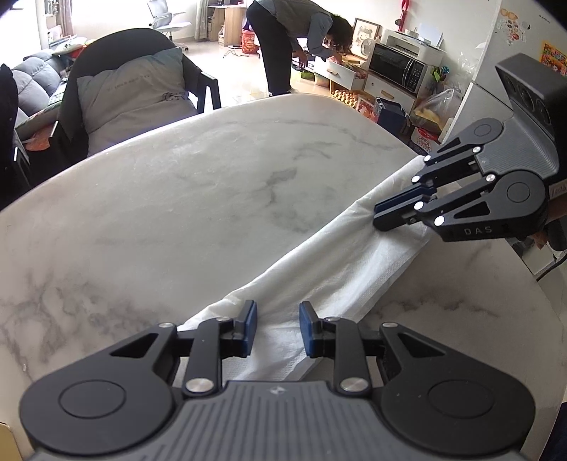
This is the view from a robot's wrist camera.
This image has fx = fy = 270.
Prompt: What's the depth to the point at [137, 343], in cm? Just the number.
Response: 8.0

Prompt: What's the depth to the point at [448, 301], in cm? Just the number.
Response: 19.1

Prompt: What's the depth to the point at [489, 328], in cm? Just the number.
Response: 17.7

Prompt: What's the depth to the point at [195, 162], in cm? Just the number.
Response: 25.8

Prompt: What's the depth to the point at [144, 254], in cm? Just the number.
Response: 19.0

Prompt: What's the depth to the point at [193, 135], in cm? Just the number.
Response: 28.7

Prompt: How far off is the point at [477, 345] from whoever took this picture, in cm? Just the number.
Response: 16.7

